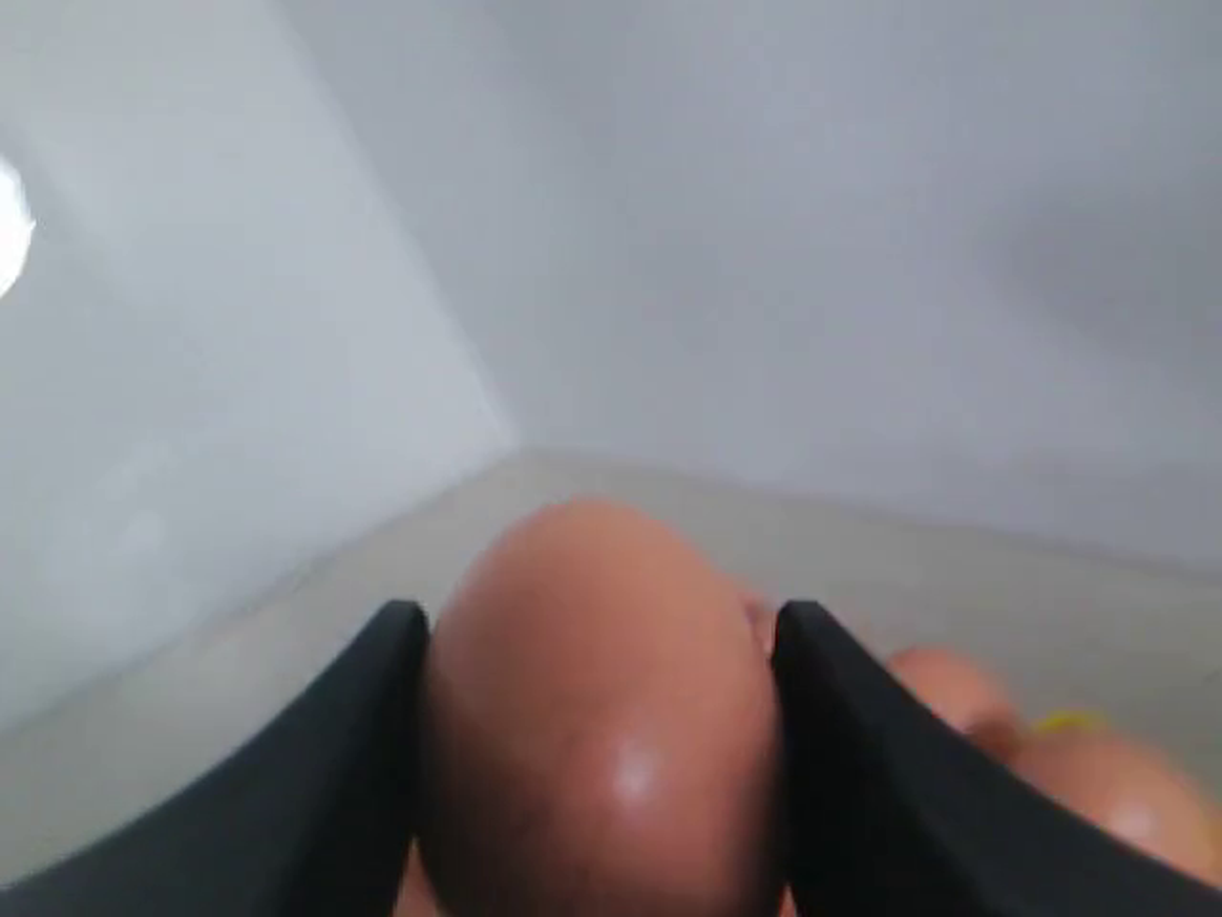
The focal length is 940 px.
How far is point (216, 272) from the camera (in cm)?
77.6
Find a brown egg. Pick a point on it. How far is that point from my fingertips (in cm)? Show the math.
Where the fingertips would meet: at (604, 670), depth ≈ 12.0 cm
Brown egg: at (600, 721), depth ≈ 8.9 cm
Forward = object depth - fingertip depth = 8.9 - 12.0 = -3.1 cm
Right of the fingertips ≈ 0.0 cm
Down from the fingertips ≈ -0.4 cm
Straight-line distance = √(forward² + right² + down²) = √((-3.1)² + 0.0² + (-0.4)²) = 3.1 cm
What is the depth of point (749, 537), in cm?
52.3
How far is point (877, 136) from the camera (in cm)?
37.7
